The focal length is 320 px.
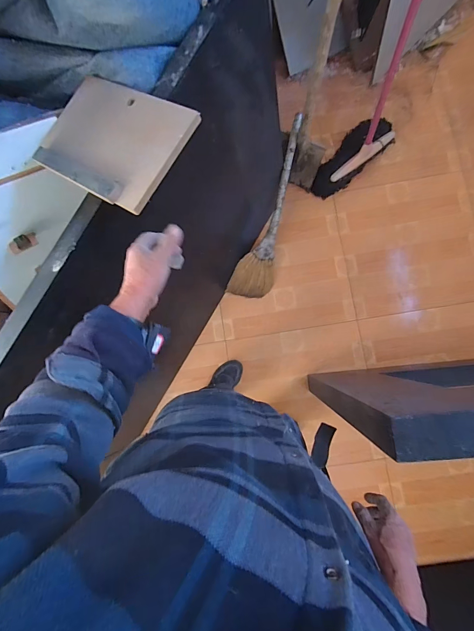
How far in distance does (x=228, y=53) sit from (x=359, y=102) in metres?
1.239

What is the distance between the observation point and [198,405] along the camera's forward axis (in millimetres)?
560

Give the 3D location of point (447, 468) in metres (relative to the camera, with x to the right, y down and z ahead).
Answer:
(0.926, 0.675, 1.410)

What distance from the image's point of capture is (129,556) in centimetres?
16.4

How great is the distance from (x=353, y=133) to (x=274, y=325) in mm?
952

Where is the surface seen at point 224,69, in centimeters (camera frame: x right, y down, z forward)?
(-2.9, -56.6, 72.9)

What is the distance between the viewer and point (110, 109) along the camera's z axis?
63.0cm

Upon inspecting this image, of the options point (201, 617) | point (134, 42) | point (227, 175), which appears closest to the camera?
point (201, 617)

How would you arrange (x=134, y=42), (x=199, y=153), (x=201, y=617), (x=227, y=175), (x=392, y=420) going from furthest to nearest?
(x=227, y=175) > (x=199, y=153) > (x=134, y=42) > (x=392, y=420) > (x=201, y=617)

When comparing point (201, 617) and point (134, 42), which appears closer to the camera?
point (201, 617)

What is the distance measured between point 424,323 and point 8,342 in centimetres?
155.1

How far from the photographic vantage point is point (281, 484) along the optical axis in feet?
0.997

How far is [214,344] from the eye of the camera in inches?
58.65

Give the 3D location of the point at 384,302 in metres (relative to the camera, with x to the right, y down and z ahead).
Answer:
(0.679, -0.062, 1.466)

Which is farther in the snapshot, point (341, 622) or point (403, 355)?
point (403, 355)

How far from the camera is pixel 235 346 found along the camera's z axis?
1501 mm

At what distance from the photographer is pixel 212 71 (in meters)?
0.697

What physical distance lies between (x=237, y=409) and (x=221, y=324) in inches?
37.26

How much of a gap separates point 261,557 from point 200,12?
2.898ft

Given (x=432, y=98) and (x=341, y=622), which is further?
(x=432, y=98)

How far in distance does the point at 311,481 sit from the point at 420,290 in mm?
1437

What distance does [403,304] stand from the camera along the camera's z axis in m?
1.471

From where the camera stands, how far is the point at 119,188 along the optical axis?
561 mm
